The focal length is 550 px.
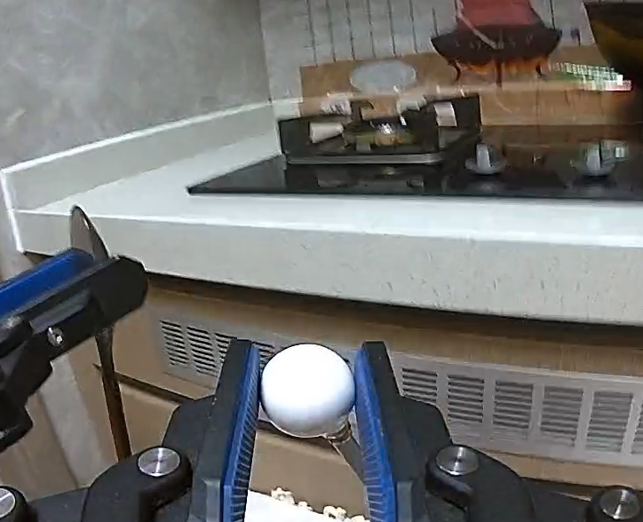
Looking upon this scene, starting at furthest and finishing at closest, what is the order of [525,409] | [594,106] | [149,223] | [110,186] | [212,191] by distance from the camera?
[594,106] → [110,186] → [212,191] → [149,223] → [525,409]

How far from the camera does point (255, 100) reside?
1.01 m

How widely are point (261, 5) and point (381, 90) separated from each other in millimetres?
302

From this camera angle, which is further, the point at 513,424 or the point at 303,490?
the point at 303,490

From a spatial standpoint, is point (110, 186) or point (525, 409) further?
point (110, 186)

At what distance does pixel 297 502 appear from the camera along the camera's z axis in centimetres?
55.1

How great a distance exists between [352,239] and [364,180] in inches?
5.63

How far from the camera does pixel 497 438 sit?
400mm

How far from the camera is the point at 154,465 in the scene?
0.08m

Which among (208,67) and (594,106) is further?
(208,67)

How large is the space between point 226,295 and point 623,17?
46.4cm

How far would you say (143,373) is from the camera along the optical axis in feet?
1.98

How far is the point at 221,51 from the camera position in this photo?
0.91m

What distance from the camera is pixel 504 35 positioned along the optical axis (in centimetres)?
79.5

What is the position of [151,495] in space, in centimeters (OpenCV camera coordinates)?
(-2.5, 3.5, 7.3)

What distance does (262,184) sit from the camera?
0.53 meters

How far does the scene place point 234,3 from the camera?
0.92 m

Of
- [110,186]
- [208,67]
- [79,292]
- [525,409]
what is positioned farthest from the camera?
[208,67]

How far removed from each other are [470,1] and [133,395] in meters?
0.78

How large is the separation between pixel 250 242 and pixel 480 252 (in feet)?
0.57

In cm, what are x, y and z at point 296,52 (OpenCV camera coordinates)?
(-4.7, -39.5, 98.7)

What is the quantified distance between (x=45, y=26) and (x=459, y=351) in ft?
2.04

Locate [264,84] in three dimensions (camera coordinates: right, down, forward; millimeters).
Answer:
(-112, -344, 1028)
